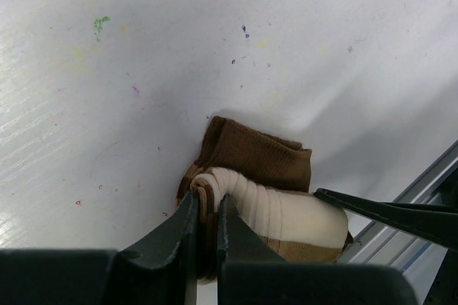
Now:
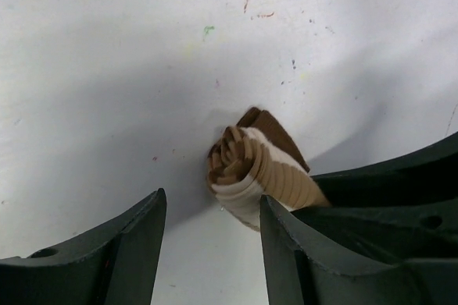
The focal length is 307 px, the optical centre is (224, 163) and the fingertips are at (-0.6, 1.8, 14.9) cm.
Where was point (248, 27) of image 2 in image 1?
[162, 0]
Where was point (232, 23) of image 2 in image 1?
[136, 2]
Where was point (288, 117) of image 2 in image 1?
[252, 102]
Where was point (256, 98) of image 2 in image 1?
[200, 93]
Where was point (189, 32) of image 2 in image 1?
[72, 35]
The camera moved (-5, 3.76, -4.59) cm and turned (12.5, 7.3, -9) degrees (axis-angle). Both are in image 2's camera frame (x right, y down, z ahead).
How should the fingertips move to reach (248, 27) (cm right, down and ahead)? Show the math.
Same point in image 1: (162, 0)
Lens distortion: small
With the camera's turn undone = (162, 0) rotated by (-12.5, -7.3, 9) degrees = (148, 65)
Disparity in x = 148 - 248 = -100 px
Pixels from centre = 148 - 224 = -76 px
Depth = (focal length · move right - pixels from centre · move ahead) / disparity = (307 · (-5) - (-76) · (-4.59)) / (-100) = (-1535 - 348.84) / (-100) = -1883.84 / (-100) = 18.8 cm
Right of the camera = (x - centre x) · depth / focal length = (248 - 224) · 18.8 / 307 = 1.5 cm
Down from the camera = (y - centre y) · depth / focal length = (27 - 163) · 18.8 / 307 = -8.3 cm
From the fingertips = (right, down, depth) - fingertips = (1.5, -8.3, 18.8) - (-0.6, 1.8, 14.9) = (2.1, -10.1, 3.9) cm
Between the fingers? no
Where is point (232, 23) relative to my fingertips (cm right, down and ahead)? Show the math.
Same point in image 1: (136, 2)
Lens distortion: small
With the camera's turn undone = (136, 2) rotated by (-12.5, -7.3, 9) degrees = (122, 61)
Disparity in x = 122 - 232 = -110 px
Pixels from centre = 122 - 224 = -102 px
Depth = (focal length · move right - pixels from centre · move ahead) / disparity = (307 · (-5) - (-102) · (-4.59)) / (-110) = (-1535 - 468.18) / (-110) = -2003.18 / (-110) = 18.2 cm
Right of the camera = (x - centre x) · depth / focal length = (232 - 224) · 18.2 / 307 = 0.5 cm
Down from the camera = (y - centre y) · depth / focal length = (23 - 163) · 18.2 / 307 = -8.3 cm
From the fingertips = (right, down, depth) - fingertips = (0.5, -8.3, 18.2) - (-0.6, 1.8, 14.9) = (1.1, -10.1, 3.3) cm
Between the fingers? no
